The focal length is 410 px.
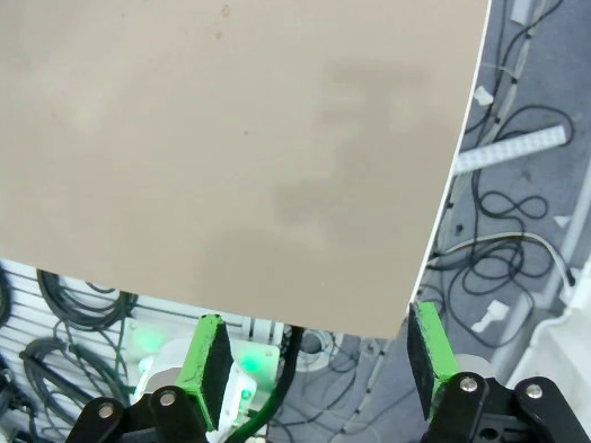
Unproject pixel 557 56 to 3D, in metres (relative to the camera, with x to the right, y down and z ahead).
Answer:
(0.785, -0.507, 0.985)

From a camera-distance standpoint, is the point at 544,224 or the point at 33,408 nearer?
the point at 33,408

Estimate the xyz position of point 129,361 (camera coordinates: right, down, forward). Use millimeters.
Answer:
(-273, 225, 602)

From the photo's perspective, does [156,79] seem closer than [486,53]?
Yes

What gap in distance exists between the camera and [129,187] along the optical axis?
37.2 centimetres

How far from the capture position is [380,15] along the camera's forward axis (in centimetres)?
31.6

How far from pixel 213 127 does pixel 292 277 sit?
162 millimetres

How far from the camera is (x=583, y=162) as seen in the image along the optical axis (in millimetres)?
1083

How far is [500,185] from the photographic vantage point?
3.683ft

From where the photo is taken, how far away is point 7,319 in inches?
23.57

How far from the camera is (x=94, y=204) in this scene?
1.240 ft

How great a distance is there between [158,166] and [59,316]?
0.382m

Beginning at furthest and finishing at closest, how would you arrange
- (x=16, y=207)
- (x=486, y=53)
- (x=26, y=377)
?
(x=486, y=53), (x=26, y=377), (x=16, y=207)

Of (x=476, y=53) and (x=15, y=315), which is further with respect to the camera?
(x=15, y=315)

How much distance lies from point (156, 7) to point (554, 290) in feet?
4.752

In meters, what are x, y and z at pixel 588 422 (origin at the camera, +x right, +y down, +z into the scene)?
(0.951, 0.651, 0.969)

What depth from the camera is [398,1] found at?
31.1cm

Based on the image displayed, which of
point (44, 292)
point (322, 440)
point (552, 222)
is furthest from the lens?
point (322, 440)

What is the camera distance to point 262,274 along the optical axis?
1.306ft

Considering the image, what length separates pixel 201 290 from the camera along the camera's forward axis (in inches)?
15.96

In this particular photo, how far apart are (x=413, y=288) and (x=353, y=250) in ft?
0.253

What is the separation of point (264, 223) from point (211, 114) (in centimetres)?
11.2

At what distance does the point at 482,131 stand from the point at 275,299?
93.5cm
